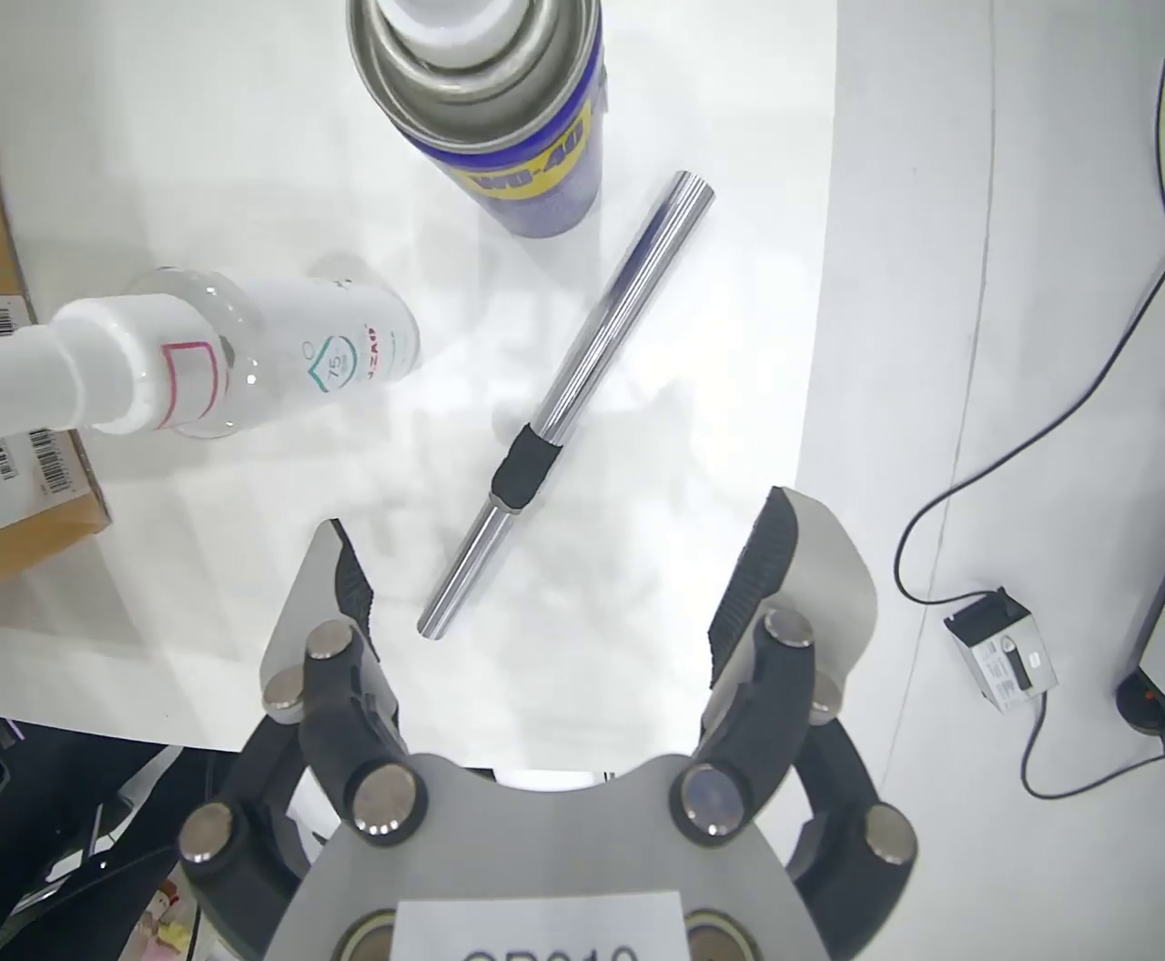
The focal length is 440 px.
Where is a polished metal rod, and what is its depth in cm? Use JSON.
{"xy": [619, 299], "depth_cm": 16.2}
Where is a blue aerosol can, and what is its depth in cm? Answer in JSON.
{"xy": [508, 118], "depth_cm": 7.4}
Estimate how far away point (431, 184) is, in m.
0.161
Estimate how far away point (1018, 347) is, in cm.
67.8
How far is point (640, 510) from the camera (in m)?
0.204
